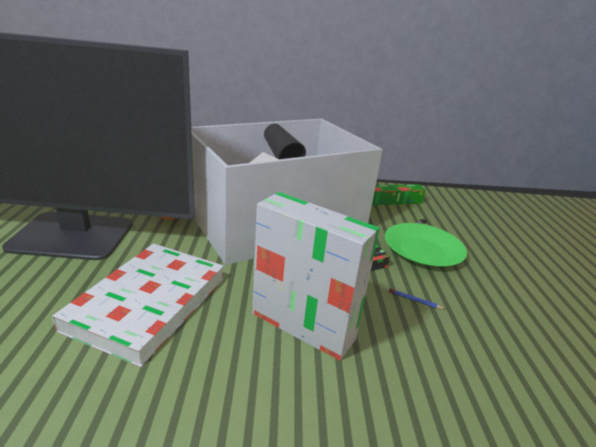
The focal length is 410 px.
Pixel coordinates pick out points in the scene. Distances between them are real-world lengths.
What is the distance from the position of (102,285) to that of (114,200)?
215 millimetres

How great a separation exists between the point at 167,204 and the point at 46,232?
11.22 inches

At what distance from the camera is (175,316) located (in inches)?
26.66

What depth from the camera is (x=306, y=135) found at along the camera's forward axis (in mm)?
1118

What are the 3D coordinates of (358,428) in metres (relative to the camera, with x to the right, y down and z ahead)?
(0.083, 0.280, 0.558)

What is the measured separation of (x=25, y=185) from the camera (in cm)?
84.2

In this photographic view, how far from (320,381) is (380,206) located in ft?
2.161

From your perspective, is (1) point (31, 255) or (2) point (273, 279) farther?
(1) point (31, 255)

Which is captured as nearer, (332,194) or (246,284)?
(246,284)

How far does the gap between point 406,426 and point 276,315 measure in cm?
26.4

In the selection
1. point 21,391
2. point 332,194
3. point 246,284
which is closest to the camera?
point 21,391

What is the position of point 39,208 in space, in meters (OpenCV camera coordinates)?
(-0.633, -0.036, 0.995)

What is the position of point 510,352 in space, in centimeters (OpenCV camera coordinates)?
(37.1, 22.4, 71.1)

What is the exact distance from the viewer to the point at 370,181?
0.963m

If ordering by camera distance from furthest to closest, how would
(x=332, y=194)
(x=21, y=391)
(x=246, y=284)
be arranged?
1. (x=332, y=194)
2. (x=246, y=284)
3. (x=21, y=391)

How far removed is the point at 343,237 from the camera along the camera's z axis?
56.3 centimetres

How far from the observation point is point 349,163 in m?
0.904

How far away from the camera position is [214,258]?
2.877 feet

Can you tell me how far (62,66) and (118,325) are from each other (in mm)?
471

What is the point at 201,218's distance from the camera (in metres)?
0.960

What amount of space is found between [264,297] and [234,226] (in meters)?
0.188

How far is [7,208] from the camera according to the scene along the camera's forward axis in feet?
3.233

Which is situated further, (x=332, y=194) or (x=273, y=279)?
(x=332, y=194)
